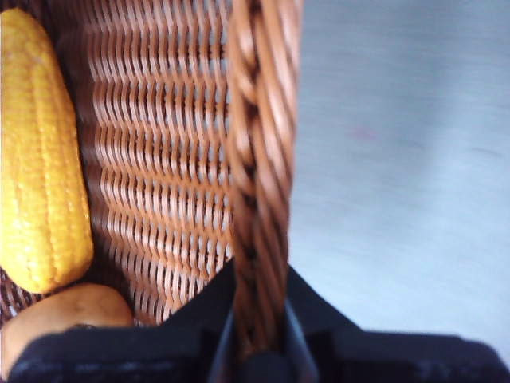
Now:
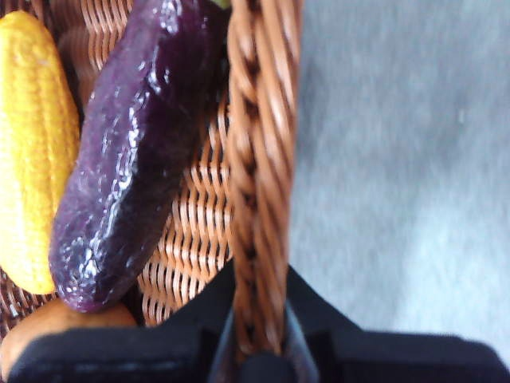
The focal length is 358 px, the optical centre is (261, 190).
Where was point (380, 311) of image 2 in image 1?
[396, 115]
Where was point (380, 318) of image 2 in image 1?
[396, 119]
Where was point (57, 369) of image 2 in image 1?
on the gripper
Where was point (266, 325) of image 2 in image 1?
moved
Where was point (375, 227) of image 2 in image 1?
[397, 60]
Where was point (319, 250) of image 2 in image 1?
[361, 79]
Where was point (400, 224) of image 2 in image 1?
[412, 56]
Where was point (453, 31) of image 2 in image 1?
out of view
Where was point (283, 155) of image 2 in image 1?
moved
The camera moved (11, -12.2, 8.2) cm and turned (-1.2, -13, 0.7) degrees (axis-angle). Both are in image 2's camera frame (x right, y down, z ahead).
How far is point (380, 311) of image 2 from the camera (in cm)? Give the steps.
Match in image 1: (396, 115)
Lens distortion: small
With the camera's turn undone = (396, 115) rotated by (1.2, 13, -0.7) degrees = (499, 95)
Parallax in y = 95 - 311 = -216 px
Pixels from centre = 95 - 190 = -95 px
Depth = (focal length · move down - pixels from centre · move ahead) / parallax = (358 · (-12.2) - (-95) · 8.2) / (-216) = (-4367.6 - (-779)) / (-216) = -3588.6 / (-216) = 16.6 cm
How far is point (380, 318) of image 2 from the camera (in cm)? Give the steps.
Match in image 1: (396, 119)
Lens distortion: small
With the camera's turn undone = (396, 119) rotated by (1.2, 13, -0.7) degrees = (499, 99)
Parallax in y = 99 - 318 = -219 px
Pixels from centre = 99 - 190 = -91 px
Depth = (focal length · move down - pixels from centre · move ahead) / parallax = (358 · (-12.2) - (-91) · 8.2) / (-219) = (-4367.6 - (-746.2)) / (-219) = -3621.4 / (-219) = 16.5 cm
